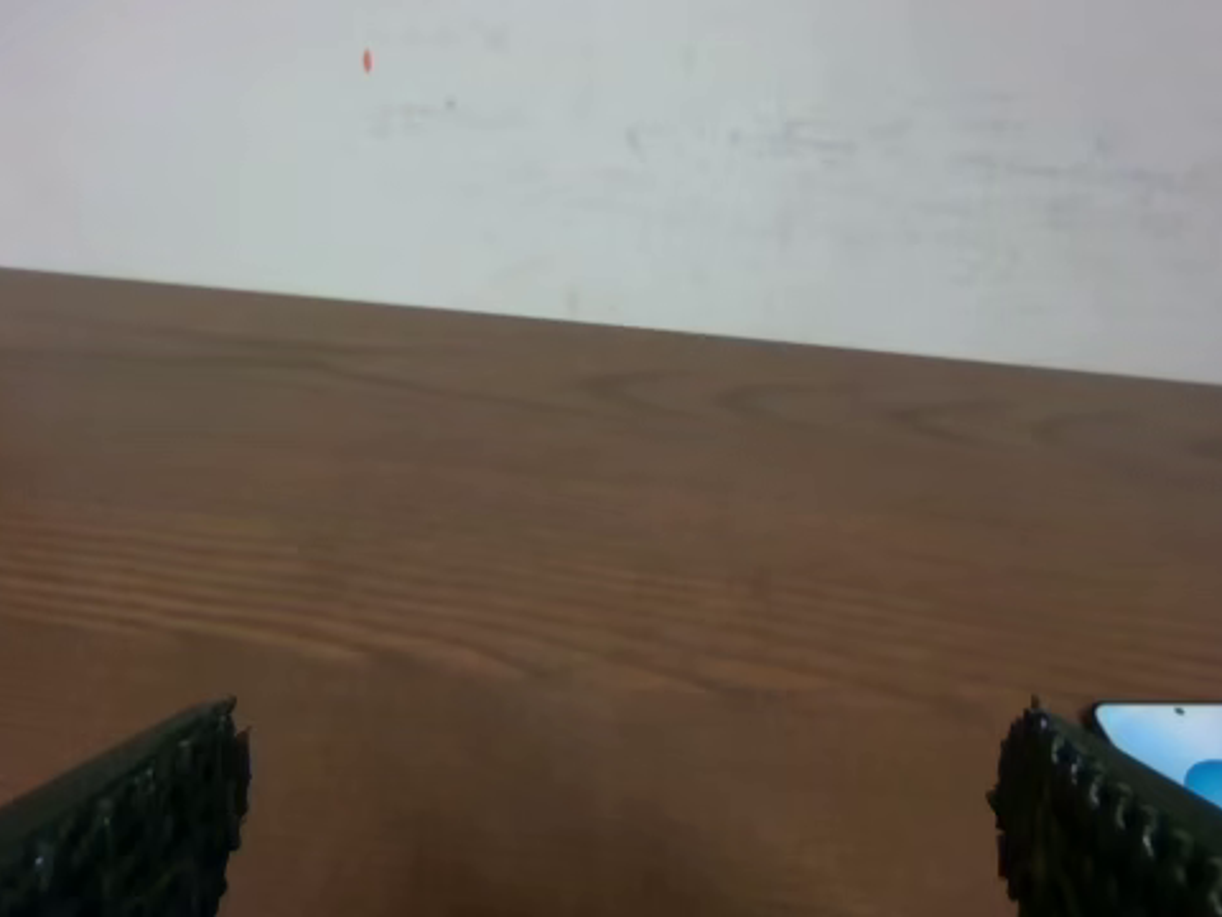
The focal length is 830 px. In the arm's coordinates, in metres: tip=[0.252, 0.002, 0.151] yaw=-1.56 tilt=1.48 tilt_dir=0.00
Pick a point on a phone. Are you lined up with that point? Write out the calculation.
Phone: pixel (1215, 747)
Spot straight below the gripper: below the picture
Offset right in the picture ≈ 0.233 m
Offset up in the picture ≈ 0.140 m
Picture right, in the arm's axes = (cos(yaw), sin(yaw)) = (cos(-1.56), sin(-1.56)) = (0.011, -1.000)
Picture up, in the arm's axes = (-sin(yaw), cos(yaw)) = (1.000, 0.011)
Move = offset right · picture right + offset up · picture up = 0.233 · (0.011, -1.000) + 0.140 · (1.000, 0.011) = (0.143, -0.231) m
New position = tip + move = (0.252, 0.002) + (0.143, -0.231) = (0.395, -0.229) m
Distance to move = √(0.143² + (-0.231)²) = 0.272 m
Lined up (within 0.02 m)? 0.272 ≥ 0.02, so no
